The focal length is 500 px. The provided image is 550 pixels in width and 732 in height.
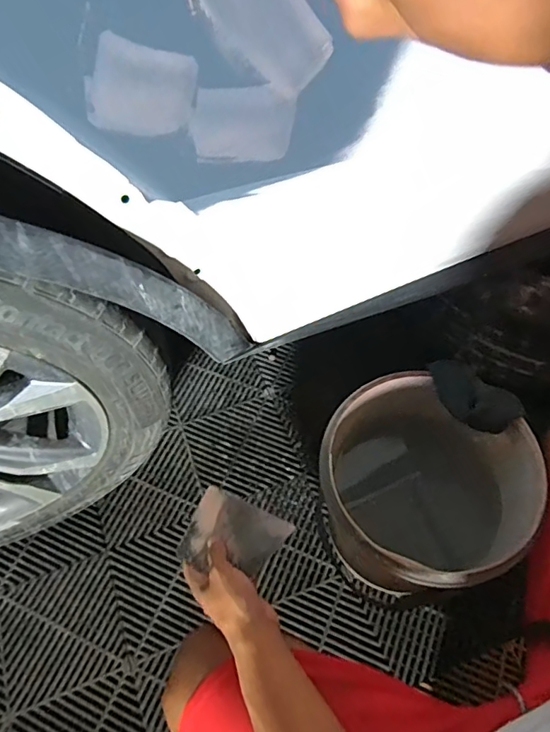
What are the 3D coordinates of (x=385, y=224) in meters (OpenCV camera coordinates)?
(0.148, -0.188, 0.669)

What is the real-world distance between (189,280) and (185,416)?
60.1 cm

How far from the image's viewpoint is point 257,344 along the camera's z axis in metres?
0.663

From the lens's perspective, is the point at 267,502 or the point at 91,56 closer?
the point at 91,56

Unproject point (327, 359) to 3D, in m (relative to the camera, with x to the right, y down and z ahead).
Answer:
(0.113, -0.012, 1.067)

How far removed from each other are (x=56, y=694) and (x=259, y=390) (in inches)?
25.85

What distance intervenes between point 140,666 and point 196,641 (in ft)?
1.193

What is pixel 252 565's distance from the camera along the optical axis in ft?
1.914

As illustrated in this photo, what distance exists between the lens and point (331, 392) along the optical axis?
1.062 metres

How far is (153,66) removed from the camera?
0.330 metres

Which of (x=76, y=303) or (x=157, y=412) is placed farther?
(x=157, y=412)

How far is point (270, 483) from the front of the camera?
988 mm

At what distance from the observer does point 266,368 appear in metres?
1.119

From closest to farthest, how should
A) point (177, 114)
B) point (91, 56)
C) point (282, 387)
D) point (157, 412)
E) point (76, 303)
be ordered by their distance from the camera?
point (91, 56)
point (177, 114)
point (76, 303)
point (157, 412)
point (282, 387)

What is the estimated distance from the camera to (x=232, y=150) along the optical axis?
15.96 inches

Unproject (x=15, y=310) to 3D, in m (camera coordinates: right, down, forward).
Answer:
(-0.253, -0.053, 0.489)

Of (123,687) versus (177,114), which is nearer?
(177,114)

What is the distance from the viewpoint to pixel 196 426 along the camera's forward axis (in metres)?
1.060

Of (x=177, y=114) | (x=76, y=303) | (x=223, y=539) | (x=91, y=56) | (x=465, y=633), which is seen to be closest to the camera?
(x=91, y=56)

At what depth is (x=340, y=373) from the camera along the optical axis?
3.483 feet

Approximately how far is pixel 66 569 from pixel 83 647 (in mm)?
140

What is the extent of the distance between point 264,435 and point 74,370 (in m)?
0.527

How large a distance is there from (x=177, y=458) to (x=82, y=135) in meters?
0.758
